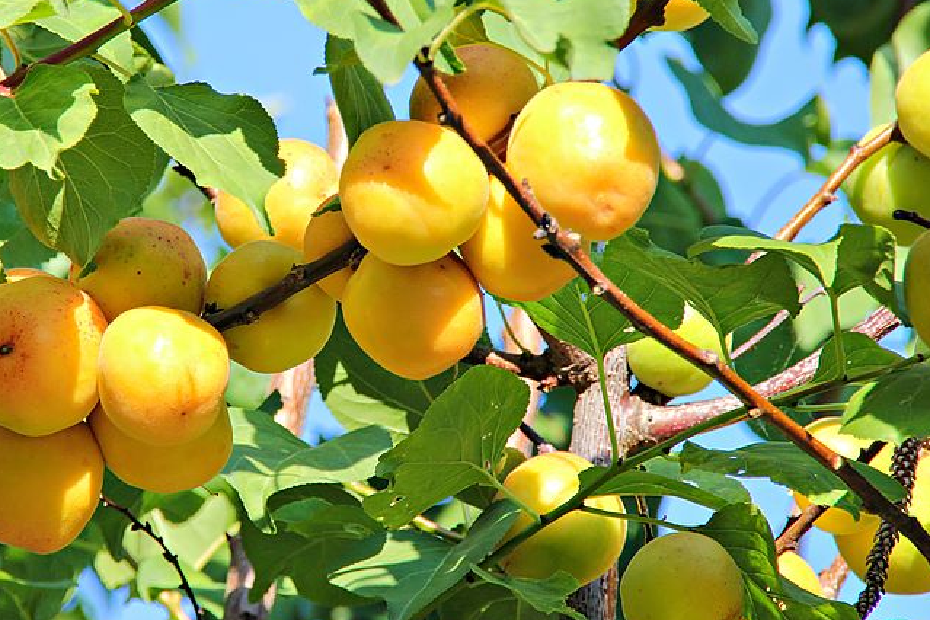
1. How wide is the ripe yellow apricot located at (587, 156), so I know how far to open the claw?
0.045 metres
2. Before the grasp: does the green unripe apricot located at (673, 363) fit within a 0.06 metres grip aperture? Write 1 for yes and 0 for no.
1
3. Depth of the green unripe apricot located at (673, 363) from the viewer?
0.855 metres
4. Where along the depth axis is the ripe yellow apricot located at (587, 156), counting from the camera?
0.579 metres
